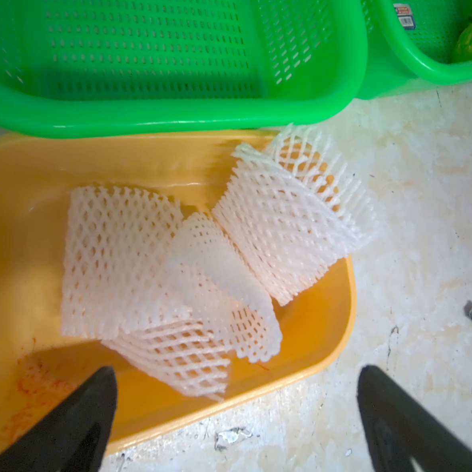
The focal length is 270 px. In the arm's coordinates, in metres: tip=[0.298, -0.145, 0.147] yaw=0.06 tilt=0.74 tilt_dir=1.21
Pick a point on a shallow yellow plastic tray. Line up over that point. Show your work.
Shallow yellow plastic tray: pixel (4, 367)
Where the gripper would land: (191, 340)
Offset right in the image ≈ -0.106 m
Offset up in the image ≈ -0.013 m
Image right, in the arm's axes = (cos(yaw), sin(yaw)) = (cos(0.06), sin(0.06)) = (0.998, 0.060)
Image up, in the arm's axes = (-sin(yaw), cos(yaw)) = (-0.060, 0.998)
Move = offset right · image right + offset up · image up = -0.106 · (0.998, 0.060) + (-0.013) · (-0.060, 0.998) = (-0.105, -0.019) m
New position = tip + move = (0.298, -0.145) + (-0.105, -0.019) = (0.193, -0.164) m
Length of the move = √((-0.105)² + (-0.019)²) = 0.107 m
Lined up to begin with (within 0.02 m)? 0.107 ≥ 0.02, so no
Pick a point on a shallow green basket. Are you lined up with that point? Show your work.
Shallow green basket: pixel (52, 64)
Where the gripper would land: (191, 340)
Offset right in the image ≈ -0.105 m
Offset up in the image ≈ 0.188 m
Image right, in the arm's axes = (cos(yaw), sin(yaw)) = (cos(0.06), sin(0.06)) = (0.998, 0.060)
Image up, in the arm's axes = (-sin(yaw), cos(yaw)) = (-0.060, 0.998)
Move = offset right · image right + offset up · image up = -0.105 · (0.998, 0.060) + 0.188 · (-0.060, 0.998) = (-0.116, 0.181) m
New position = tip + move = (0.298, -0.145) + (-0.116, 0.181) = (0.182, 0.036) m
Length of the move = √((-0.116)² + 0.181²) = 0.215 m
Lined up (within 0.02 m)? 0.215 ≥ 0.02, so no
